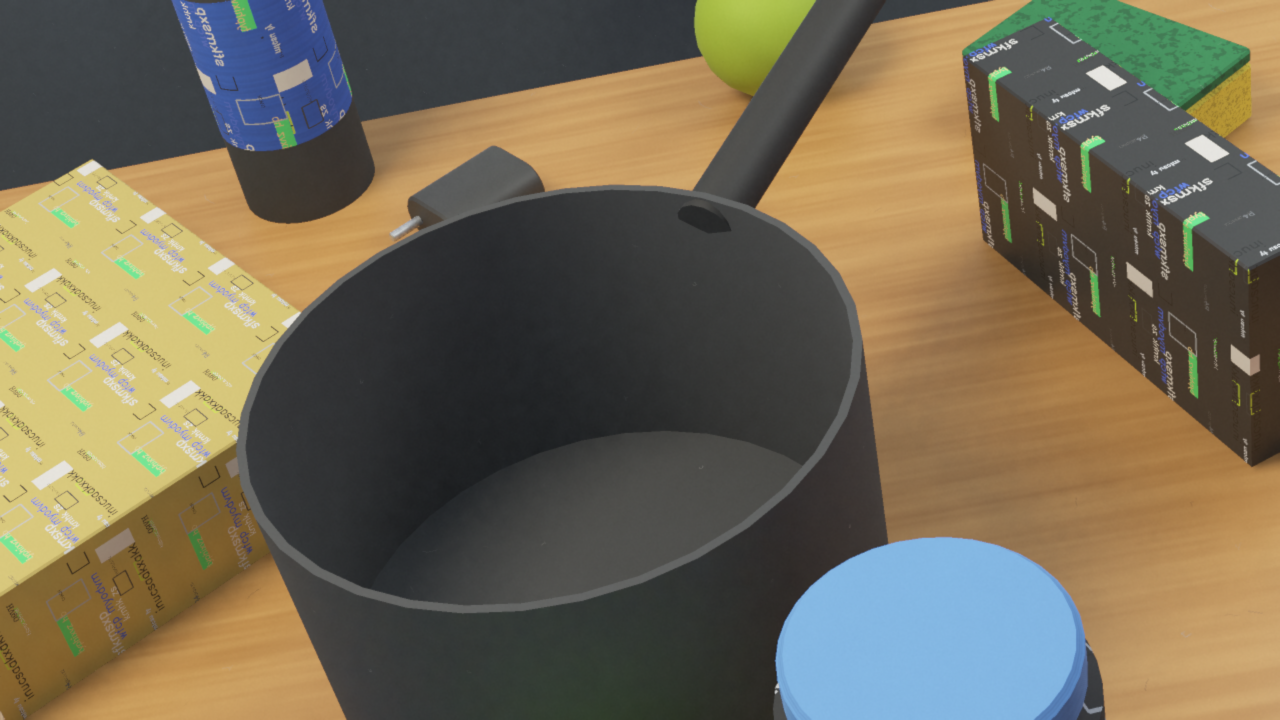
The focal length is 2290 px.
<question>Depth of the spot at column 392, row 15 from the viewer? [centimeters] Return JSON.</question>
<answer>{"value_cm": 283.0}</answer>
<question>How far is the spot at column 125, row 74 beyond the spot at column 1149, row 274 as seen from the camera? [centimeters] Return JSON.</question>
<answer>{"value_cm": 204.4}</answer>
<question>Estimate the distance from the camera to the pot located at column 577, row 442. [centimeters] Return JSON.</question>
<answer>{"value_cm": 86.2}</answer>
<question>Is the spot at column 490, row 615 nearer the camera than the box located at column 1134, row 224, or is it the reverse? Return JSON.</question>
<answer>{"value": "spot at column 490, row 615"}</answer>
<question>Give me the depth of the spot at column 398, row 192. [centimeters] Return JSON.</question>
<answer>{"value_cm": 101.7}</answer>
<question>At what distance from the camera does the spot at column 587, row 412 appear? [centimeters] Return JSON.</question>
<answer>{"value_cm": 85.4}</answer>
